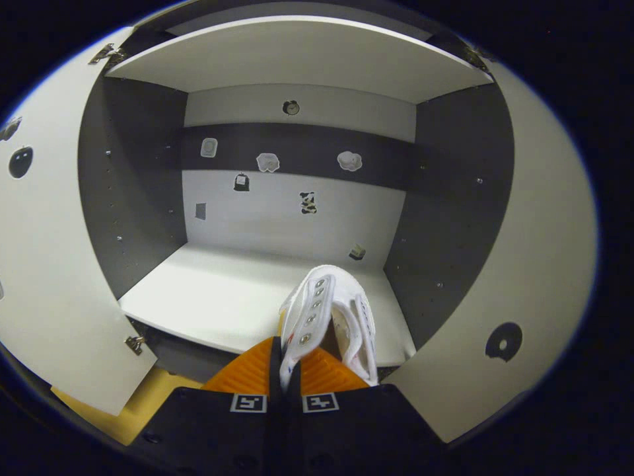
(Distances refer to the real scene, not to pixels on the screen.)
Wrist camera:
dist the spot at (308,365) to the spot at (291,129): 17 inches
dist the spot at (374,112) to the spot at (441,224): 11 inches
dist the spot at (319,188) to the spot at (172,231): 14 inches
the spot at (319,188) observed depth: 17 inches
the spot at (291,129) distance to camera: 15 inches
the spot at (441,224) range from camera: 11 inches
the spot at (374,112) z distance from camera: 14 inches
